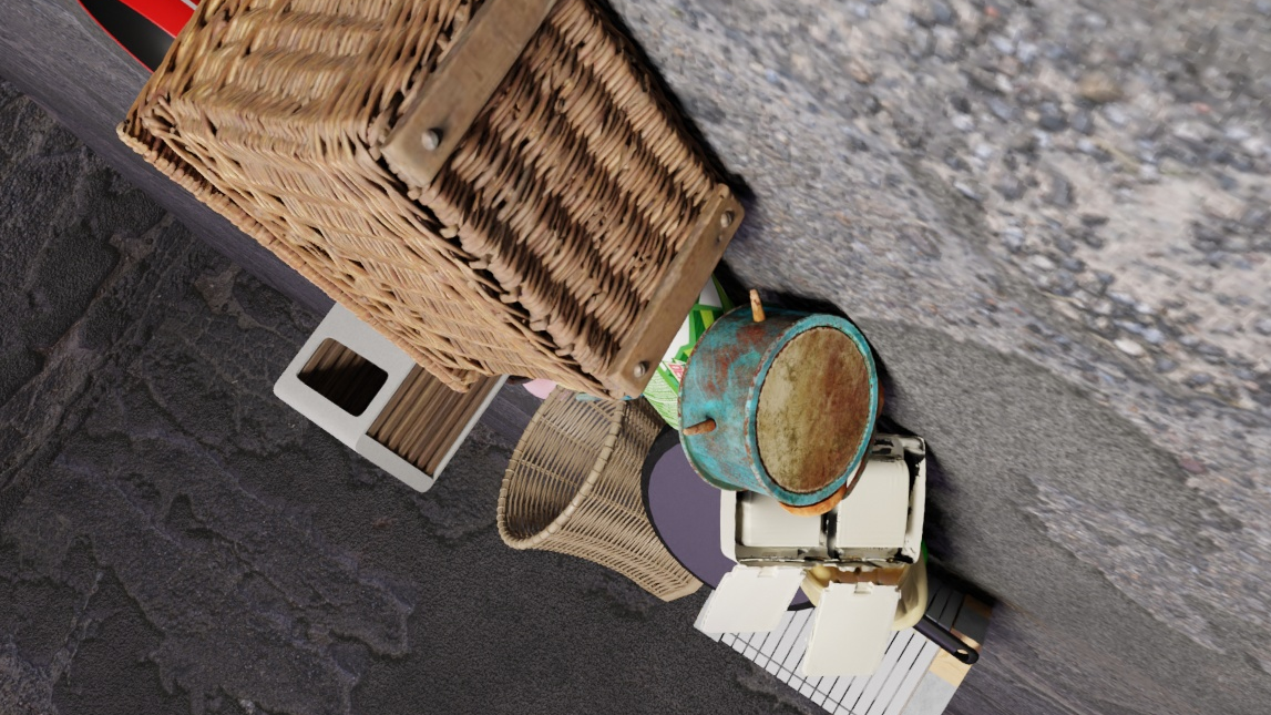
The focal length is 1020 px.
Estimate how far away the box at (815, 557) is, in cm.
72.2
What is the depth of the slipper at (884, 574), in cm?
82.1
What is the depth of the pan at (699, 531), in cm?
93.9
